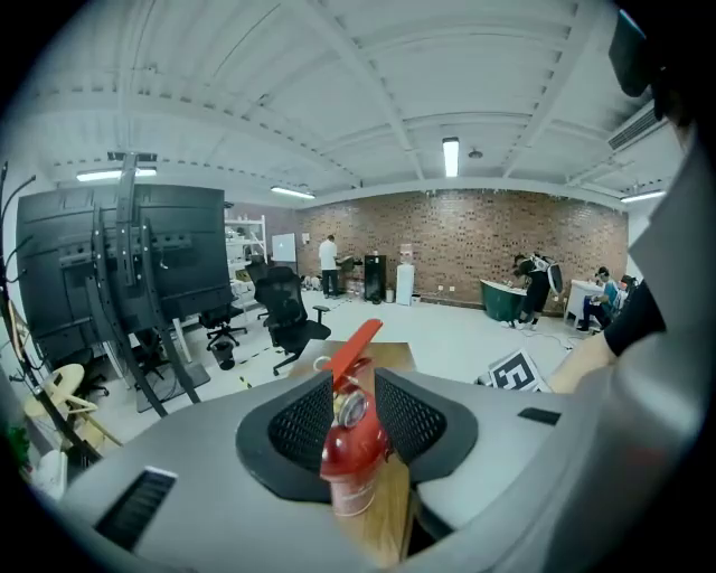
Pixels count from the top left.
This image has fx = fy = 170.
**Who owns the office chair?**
Can't tell from the photo.

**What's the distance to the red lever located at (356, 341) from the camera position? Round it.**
0.2m

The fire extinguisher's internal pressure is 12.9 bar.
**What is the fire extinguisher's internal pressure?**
The fire extinguisher's internal pressure is 12.9 bar.

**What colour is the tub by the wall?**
Dark green.

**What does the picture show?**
A gripper's two dark textured fingers are around a small red fire extinguisher in a large room with a brick wall, office chairs, a big screen on a stand and several people.

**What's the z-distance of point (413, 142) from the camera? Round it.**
2.1m

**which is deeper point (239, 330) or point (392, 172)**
point (392, 172)

